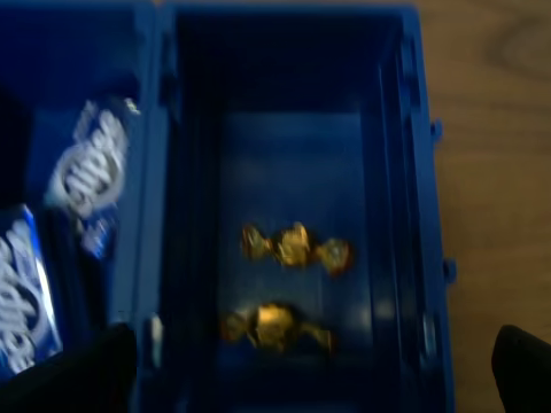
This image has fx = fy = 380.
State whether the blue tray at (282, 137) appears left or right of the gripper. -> Left.
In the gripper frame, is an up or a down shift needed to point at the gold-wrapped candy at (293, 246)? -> Down.
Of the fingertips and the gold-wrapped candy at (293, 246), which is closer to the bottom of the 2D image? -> The fingertips.
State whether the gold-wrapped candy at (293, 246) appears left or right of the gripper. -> Left.
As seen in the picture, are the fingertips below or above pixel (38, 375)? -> Above.
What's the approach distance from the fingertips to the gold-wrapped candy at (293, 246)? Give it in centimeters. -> 8.7 cm.
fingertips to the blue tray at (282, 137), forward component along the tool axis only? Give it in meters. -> 0.134 m.
